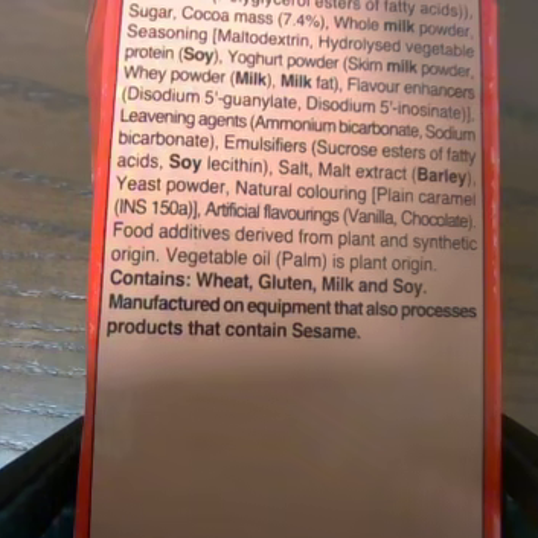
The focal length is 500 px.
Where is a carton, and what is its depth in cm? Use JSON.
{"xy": [294, 229], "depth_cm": 7.3}
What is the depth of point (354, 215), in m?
0.073
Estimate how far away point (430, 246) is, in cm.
7.4
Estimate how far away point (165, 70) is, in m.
0.073
